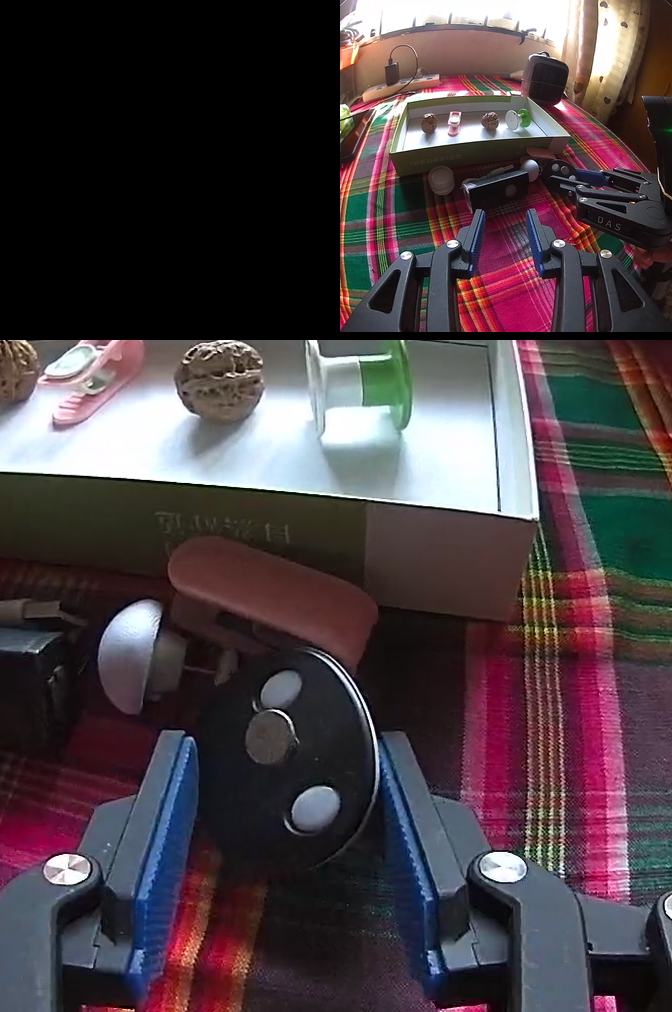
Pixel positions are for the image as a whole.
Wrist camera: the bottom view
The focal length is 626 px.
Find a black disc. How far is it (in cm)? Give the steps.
Location: (281, 795)
Endpoints: (285, 648), (291, 872)
Size in pixels = sqrt((291 - 285)^2 + (872 - 648)^2) = 224 px
Physical size ≈ 4.2 cm
Distance from the camera = focal length * physical size / size in pixels = 626 * 4.2 / 224 = 11.7 cm
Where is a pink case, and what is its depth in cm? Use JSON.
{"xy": [270, 587], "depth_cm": 13.7}
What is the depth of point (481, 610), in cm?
14.8
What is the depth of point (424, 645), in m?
0.15
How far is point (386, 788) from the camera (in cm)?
10.1
